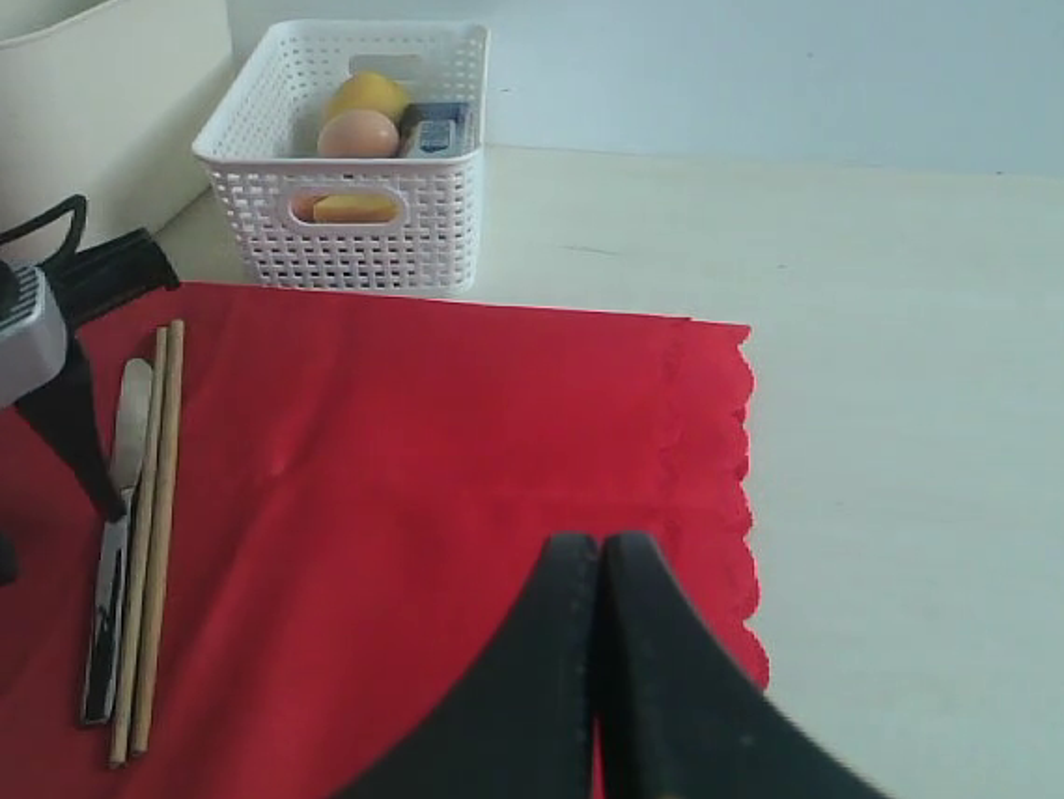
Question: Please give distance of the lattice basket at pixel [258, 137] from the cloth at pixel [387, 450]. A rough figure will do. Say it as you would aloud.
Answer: two hundred fifty-five millimetres

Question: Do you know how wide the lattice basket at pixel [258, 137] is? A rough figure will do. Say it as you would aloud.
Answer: one hundred forty-seven millimetres

